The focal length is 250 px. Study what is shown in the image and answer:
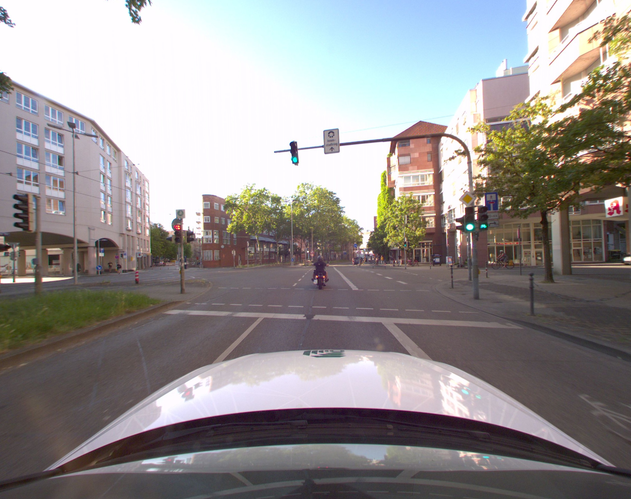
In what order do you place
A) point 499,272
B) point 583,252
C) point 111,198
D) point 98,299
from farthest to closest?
1. point 111,198
2. point 583,252
3. point 499,272
4. point 98,299

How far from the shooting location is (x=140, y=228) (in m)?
54.0

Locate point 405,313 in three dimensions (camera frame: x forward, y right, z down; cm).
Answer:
(657, 236, 168)

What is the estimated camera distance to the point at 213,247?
204 ft

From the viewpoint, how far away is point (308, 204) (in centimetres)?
5210

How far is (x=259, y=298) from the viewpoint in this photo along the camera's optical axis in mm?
9649

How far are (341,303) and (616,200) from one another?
1591 cm

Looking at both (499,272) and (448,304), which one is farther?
(499,272)

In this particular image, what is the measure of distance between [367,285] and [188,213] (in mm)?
9174

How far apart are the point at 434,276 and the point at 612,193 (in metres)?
10.7

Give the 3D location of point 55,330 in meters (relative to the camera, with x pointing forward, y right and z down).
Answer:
(4.89, -4.95, 1.53)

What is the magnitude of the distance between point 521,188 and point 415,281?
6.46 meters

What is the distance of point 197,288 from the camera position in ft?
42.0

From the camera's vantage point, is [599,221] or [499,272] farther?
[599,221]

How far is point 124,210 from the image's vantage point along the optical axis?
44904 mm

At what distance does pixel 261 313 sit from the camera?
6904 millimetres

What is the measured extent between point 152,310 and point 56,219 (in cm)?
3547

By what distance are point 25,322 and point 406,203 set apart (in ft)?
132

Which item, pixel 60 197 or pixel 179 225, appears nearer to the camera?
pixel 179 225

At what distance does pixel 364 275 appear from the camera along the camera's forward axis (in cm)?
1935

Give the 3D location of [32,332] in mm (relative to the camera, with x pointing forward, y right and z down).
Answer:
(4680, -5145, 1487)

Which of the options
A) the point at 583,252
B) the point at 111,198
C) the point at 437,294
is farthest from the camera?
the point at 111,198

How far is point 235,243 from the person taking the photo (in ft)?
235
